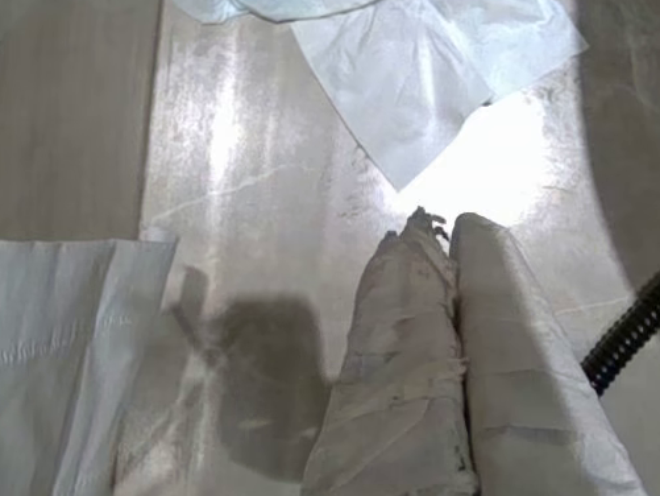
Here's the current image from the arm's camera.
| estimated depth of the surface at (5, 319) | 179 millimetres |
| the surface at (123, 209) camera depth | 558 millimetres |
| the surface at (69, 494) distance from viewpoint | 235 millimetres |
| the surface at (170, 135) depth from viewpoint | 595 millimetres |
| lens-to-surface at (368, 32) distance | 582 millimetres |
